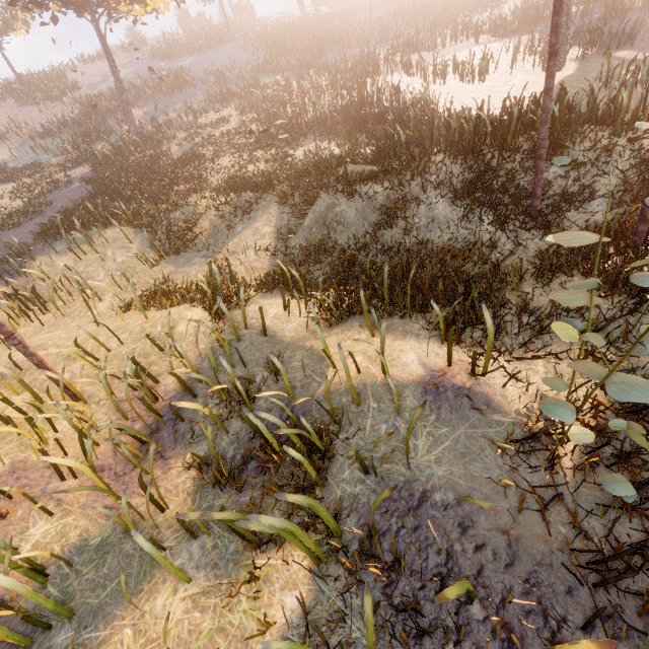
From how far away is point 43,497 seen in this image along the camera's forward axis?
4.52 meters

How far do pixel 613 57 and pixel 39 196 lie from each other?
94.7 ft

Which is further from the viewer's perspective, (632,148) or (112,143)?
(112,143)

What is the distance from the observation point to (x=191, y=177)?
48.4ft

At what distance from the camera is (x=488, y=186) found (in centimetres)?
796

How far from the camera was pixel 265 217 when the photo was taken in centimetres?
1108

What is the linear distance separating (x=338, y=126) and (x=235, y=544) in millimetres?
17509

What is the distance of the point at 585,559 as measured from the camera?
285 cm

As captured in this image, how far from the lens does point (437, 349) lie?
503 centimetres

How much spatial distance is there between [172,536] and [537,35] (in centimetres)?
2914

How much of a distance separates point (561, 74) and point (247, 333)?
18.6 m

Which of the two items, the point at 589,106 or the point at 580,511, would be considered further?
the point at 589,106

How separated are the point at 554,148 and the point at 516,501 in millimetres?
7918

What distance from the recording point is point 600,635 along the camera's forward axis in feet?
8.00

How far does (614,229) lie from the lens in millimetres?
6254

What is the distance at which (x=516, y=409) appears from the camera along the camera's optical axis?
408 centimetres

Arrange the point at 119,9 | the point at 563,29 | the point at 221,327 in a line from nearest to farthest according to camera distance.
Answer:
the point at 221,327 → the point at 563,29 → the point at 119,9

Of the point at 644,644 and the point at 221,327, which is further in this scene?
the point at 221,327

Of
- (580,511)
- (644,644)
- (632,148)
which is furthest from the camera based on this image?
(632,148)

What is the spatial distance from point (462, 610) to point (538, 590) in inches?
24.3

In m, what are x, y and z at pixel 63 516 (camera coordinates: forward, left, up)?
(4.35, 3.50, -2.57)

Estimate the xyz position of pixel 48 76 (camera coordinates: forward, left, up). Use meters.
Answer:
(37.16, 31.64, 28.39)

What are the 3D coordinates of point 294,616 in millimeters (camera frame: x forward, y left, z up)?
(2912, 268, -2616)
